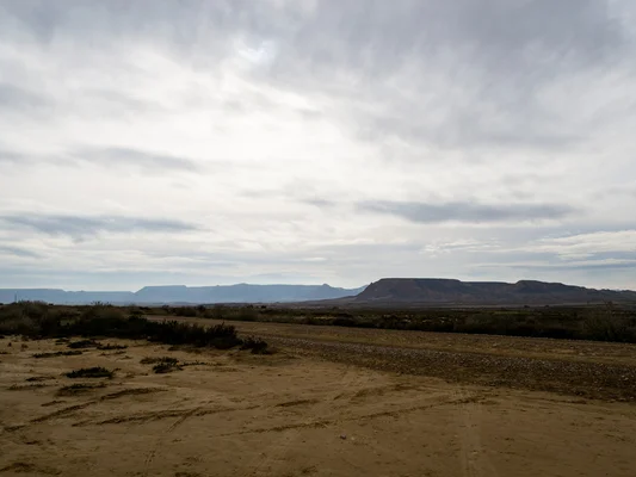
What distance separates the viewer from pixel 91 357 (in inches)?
623

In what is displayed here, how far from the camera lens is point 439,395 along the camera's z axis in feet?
31.5

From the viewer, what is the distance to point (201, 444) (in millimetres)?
6580

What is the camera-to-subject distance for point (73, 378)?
11461mm

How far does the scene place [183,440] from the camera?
6.73m

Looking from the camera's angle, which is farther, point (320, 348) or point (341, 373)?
point (320, 348)

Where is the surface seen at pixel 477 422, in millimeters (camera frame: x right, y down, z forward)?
(2556, 2958, 7561)

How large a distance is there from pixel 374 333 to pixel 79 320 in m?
19.8

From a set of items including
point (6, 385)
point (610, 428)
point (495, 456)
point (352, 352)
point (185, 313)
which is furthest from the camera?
point (185, 313)

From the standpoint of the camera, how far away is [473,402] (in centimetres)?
892

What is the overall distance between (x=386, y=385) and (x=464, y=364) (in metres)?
4.43

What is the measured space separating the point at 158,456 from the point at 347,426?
292 cm

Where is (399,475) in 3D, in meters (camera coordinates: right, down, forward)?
(0.95, 2.78, 5.51)

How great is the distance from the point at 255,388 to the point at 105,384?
350 cm

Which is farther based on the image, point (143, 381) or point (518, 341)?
point (518, 341)

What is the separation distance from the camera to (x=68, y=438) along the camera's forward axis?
269 inches

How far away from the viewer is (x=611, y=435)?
22.5 ft

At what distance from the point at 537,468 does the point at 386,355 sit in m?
10.6

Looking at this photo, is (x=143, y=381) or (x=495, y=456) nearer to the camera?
(x=495, y=456)

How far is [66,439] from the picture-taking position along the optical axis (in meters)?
6.76

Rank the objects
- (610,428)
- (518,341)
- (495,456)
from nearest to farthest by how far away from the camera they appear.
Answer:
1. (495,456)
2. (610,428)
3. (518,341)

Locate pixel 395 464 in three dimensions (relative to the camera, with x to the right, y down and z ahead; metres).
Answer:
(0.96, 2.82, 5.84)

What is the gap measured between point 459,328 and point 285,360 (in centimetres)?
1882
